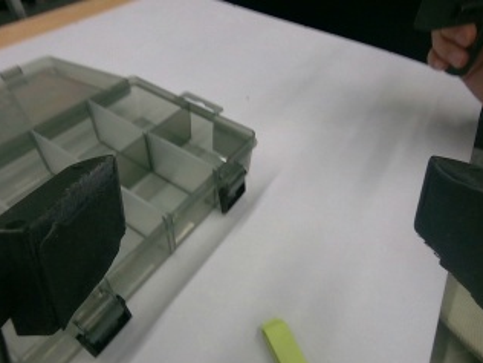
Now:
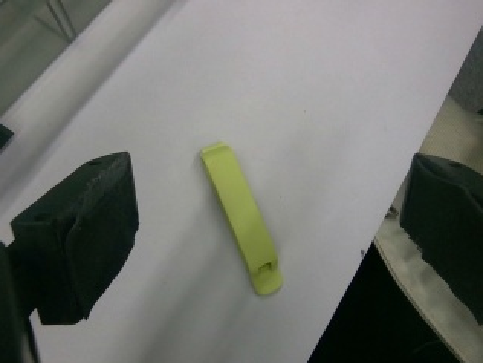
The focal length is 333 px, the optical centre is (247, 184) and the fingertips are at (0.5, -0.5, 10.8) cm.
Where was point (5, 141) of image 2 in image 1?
[124, 323]
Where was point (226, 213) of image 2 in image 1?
out of view
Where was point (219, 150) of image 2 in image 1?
[276, 323]
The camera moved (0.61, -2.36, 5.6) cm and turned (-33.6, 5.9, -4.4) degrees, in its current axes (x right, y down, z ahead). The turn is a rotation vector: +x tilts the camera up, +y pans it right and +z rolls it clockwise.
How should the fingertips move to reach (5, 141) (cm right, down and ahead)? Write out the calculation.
Match in image 1: (124, 323)
Lens distortion: small
Corrected for the turn = (124, 323) rotated by (33.6, -5.9, 4.4) degrees = (88, 110)
Disparity in x = 88 − 5 = 83 px
Pixels from centre = 88 − 247 = -159 px
Depth = (focal length × move right − pixels from centre × move ahead) / disparity = (333 × 0.61 − (-159) × 5.6) / 83 = (203.13 − (-890.4)) / 83 = 1093.53 / 83 = 13.2 cm
Right of the camera ≈ -9.8 cm
Down from the camera ≈ -1.7 cm
From the fingertips = (right, down, depth) − fingertips = (-9.8, -1.7, 13.2) − (0.5, -0.5, 10.8) = (-10.3, -1.2, 2.4) cm
Between the fingers? no
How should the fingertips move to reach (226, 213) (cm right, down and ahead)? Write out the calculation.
Match in image 1: out of view, so can't triangulate
Estimated depth ≈ 13.8 cm
Right of the camera = (x − centre x) × depth / focal length = (226 − 247) × 13.8 / 333 = -0.9 cm
Down from the camera = (y − centre y) × depth / focal length = (213 − 184) × 13.8 / 333 = 1.2 cm
From the fingertips = (right, down, depth) − fingertips = (-0.9, 1.2, 13.8) − (0.5, -0.5, 10.8) = (-1.4, 1.7, 3.0) cm
Between the fingers? no
